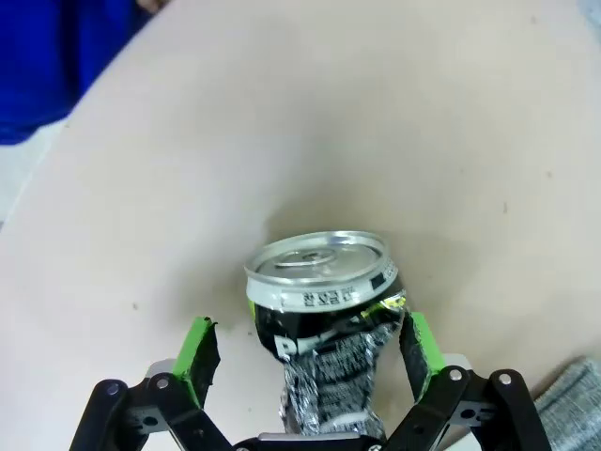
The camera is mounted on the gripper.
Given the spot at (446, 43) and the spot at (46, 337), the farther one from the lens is the spot at (46, 337).
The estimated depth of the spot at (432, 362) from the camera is four inches.
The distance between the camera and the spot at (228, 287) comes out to six inches.
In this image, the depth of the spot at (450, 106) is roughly five inches.
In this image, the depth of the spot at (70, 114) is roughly six inches.
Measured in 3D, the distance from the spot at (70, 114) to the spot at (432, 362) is eight inches.
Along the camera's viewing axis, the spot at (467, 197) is six inches out.
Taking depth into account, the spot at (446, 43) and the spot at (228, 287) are six inches apart.
